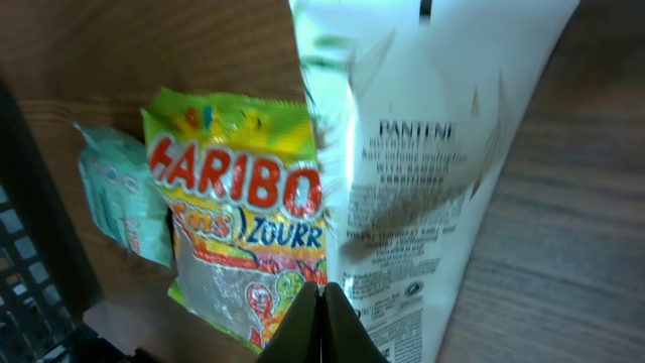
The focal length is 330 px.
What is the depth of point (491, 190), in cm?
11.6
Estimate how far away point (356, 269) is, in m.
0.105
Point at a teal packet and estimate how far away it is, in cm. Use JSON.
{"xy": [128, 208], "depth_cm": 23.4}
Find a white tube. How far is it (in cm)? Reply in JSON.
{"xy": [419, 76], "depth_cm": 8.5}
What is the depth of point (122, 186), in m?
0.224
